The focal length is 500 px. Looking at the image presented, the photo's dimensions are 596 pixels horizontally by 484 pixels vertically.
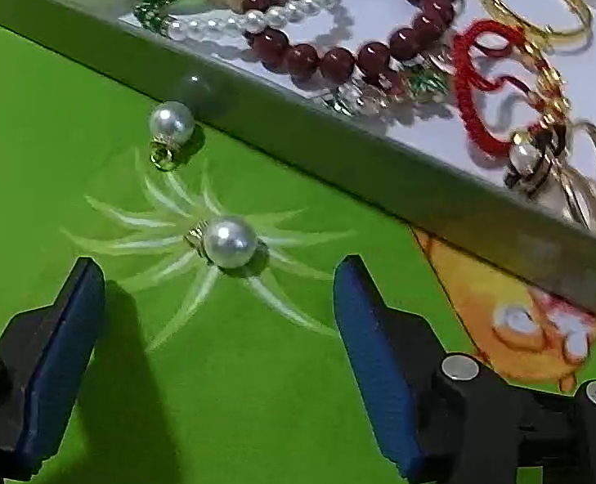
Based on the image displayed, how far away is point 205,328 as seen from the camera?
0.123m

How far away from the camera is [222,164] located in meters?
0.145

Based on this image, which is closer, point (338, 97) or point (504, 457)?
point (504, 457)

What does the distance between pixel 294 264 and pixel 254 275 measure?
1.1 centimetres

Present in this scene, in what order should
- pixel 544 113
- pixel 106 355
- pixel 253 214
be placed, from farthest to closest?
pixel 544 113, pixel 253 214, pixel 106 355

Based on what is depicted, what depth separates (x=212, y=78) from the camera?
12.7cm

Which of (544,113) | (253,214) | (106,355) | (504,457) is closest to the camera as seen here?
(504,457)

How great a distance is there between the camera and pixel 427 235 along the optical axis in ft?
0.462

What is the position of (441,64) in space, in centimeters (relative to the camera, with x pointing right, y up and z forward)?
(4.8, 5.5, 15.1)

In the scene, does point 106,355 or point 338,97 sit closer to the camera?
point 106,355

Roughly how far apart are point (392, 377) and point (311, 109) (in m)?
0.067

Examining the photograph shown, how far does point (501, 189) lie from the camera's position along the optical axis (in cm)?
11.2

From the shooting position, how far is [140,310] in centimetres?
12.4

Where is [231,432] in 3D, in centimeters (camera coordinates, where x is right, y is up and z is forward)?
(-1.4, -4.5, 11.3)

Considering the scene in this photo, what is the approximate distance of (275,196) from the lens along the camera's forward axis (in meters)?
0.142

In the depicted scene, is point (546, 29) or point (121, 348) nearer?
point (121, 348)

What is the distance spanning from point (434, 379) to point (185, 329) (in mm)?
65

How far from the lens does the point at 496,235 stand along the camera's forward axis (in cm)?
12.5

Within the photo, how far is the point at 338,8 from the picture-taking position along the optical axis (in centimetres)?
18.2

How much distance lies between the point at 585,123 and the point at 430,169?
3.65 inches

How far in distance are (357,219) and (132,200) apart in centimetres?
6.4

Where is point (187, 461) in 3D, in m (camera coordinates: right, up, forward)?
(-0.023, -0.052, 0.108)

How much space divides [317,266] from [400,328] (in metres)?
0.044
